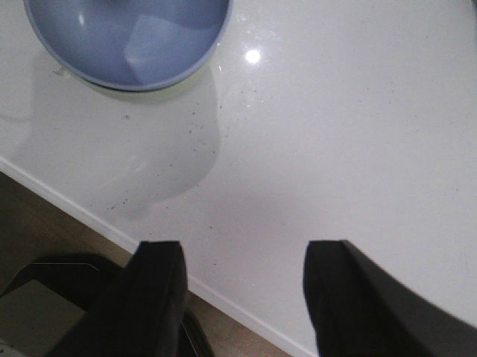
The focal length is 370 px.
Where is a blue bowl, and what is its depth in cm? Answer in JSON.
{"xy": [124, 44], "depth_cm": 32.3}
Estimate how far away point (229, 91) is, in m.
0.330
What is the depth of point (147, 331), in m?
0.077
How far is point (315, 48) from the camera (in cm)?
34.6
